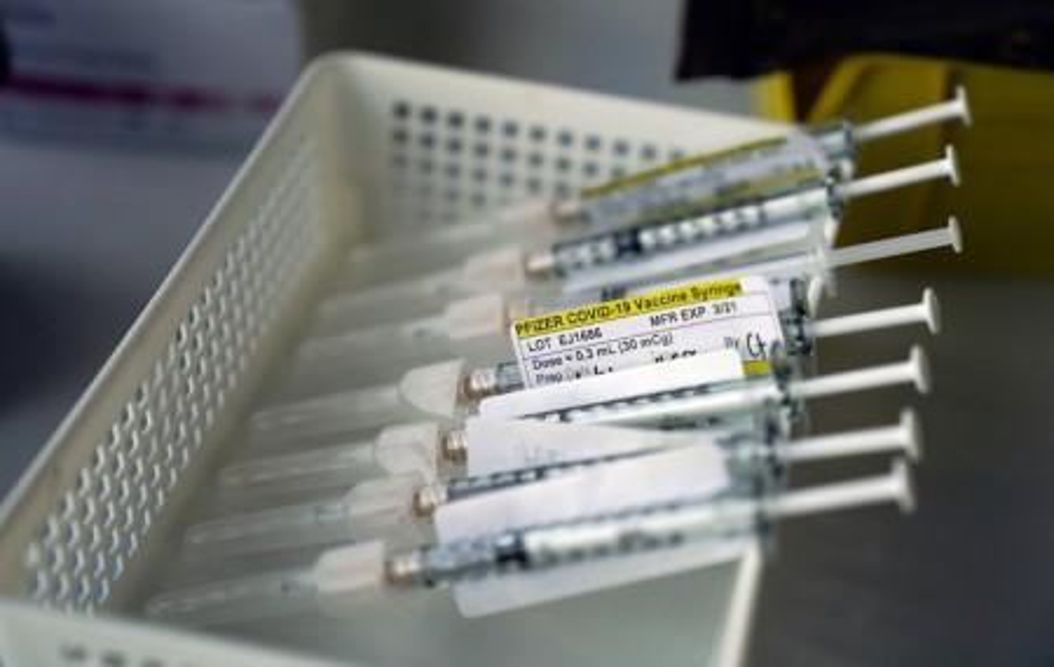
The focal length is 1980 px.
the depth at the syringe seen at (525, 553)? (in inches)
Approx. 14.4 in
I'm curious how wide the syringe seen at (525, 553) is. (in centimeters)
Approx. 2.1 cm
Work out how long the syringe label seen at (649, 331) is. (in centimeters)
Approx. 5.3 cm
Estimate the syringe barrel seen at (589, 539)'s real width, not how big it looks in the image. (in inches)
Approx. 0.3 in
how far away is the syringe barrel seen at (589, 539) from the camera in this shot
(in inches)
Approx. 14.2 in
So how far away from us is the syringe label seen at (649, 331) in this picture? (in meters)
Approx. 0.401 m
